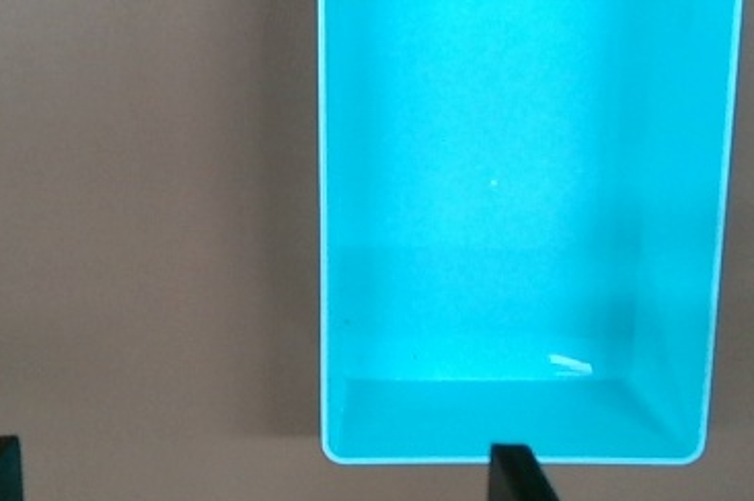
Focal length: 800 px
Operator: Project the fingertip-to-turquoise bin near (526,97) vector onto the approach axis: how long is it?
a) 14.5 centimetres
b) 23.9 centimetres
c) 39.5 centimetres
d) 8.8 centimetres
Robot: c
Operator: Is the gripper currently to the right of the turquoise bin, so that it must move left?
a) Yes
b) No
Robot: b
Operator: Looking at the wrist feed, should the fingers be moved up or down to point at the turquoise bin?
a) up
b) down
Robot: a
